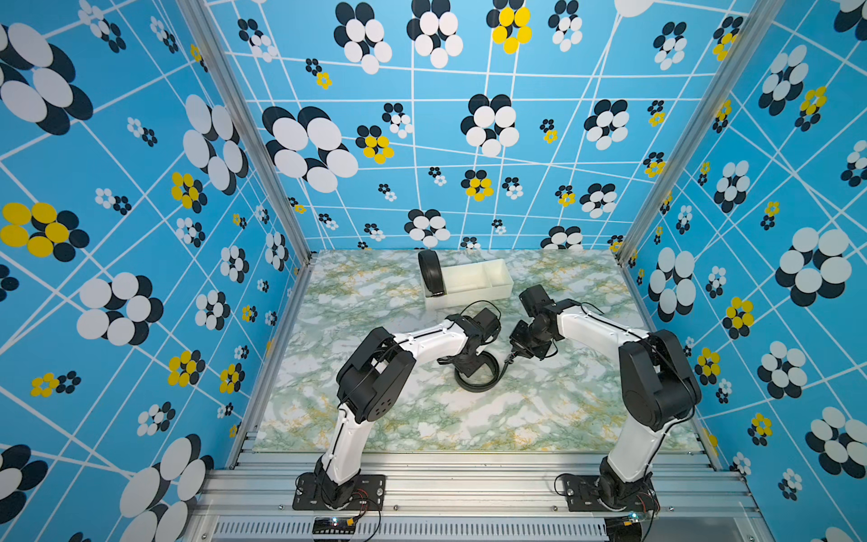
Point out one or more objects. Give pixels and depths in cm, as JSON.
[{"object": "long black leather belt", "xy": [433, 281], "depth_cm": 97.5}, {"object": "white compartment storage tray", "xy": [480, 282], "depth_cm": 113.5}]
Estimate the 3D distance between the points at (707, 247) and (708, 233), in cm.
4.2
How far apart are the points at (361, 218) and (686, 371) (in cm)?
98.6
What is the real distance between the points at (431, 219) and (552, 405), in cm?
69.6
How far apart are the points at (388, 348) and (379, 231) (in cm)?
71.5
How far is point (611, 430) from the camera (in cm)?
84.2
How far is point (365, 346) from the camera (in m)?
0.55
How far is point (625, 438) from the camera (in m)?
0.60
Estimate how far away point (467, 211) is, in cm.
113.2
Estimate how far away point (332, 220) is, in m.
1.16
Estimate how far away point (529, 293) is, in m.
0.80
